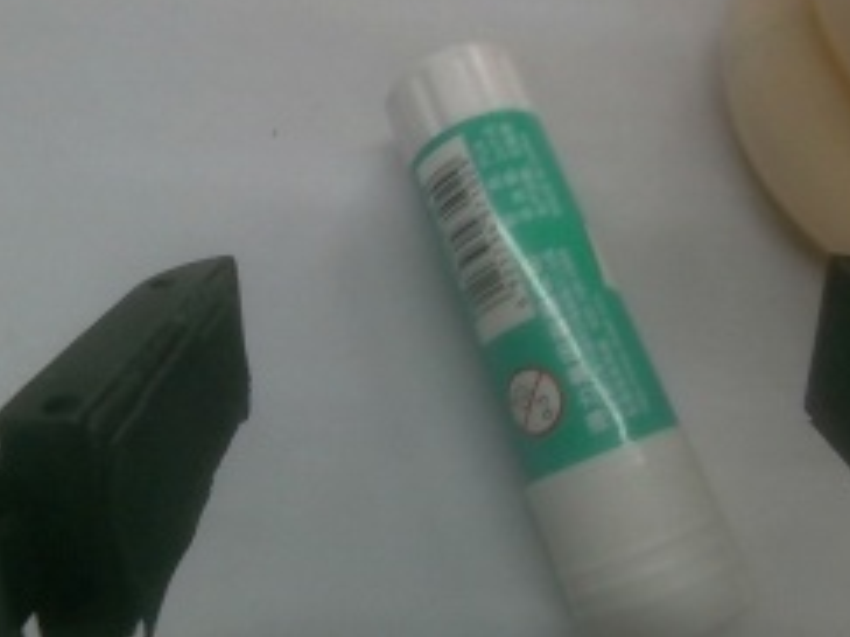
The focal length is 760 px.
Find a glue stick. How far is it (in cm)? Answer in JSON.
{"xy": [631, 526], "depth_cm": 10.9}
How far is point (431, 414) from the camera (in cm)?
13.2
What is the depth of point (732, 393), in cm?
13.8
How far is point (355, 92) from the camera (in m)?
0.155
